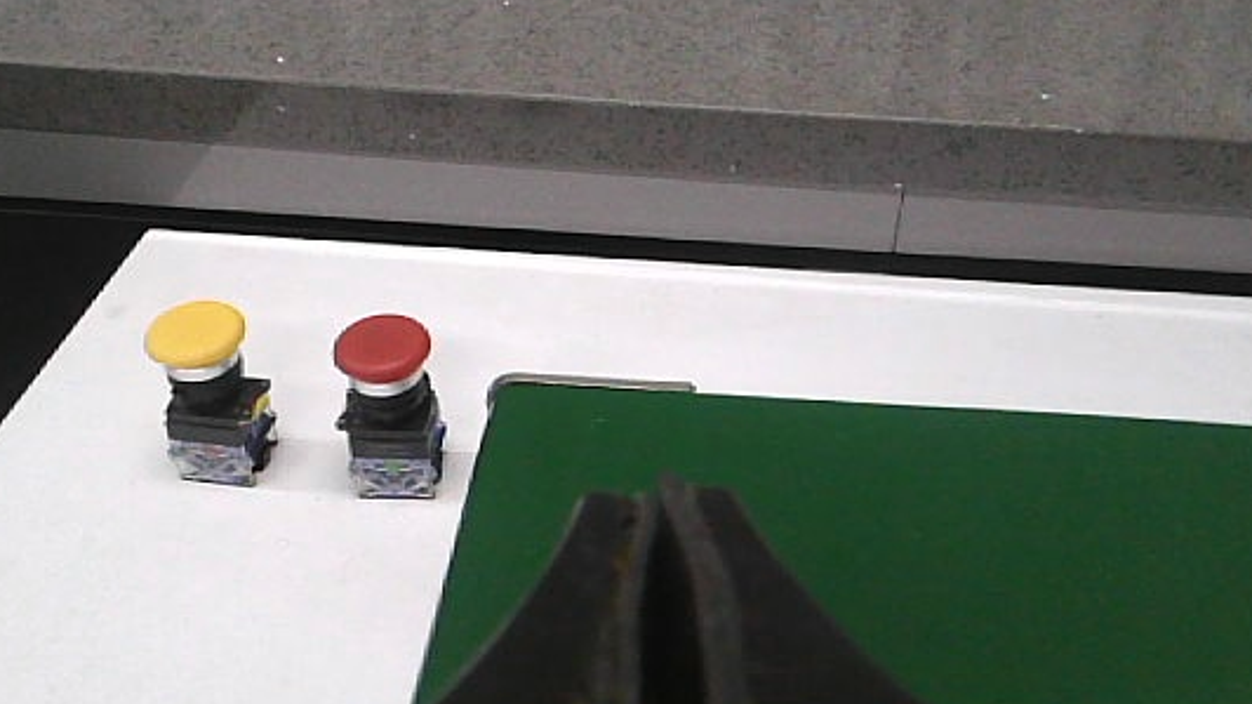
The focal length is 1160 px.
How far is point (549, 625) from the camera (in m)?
0.09
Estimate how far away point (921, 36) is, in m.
0.65
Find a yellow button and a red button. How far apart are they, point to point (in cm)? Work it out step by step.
Yellow button: pixel (194, 335), depth ≈ 46.2 cm
Red button: pixel (382, 352), depth ≈ 45.8 cm
Gap in the image plane ≈ 7.5 cm
Depth gap = 46.2 − 45.8 = 0.4 cm
Straight-line distance = √(gap in the image plane² + depth gap²) = √(7.5² + 0.4²) = 7.5 cm
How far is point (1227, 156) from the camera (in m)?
0.57
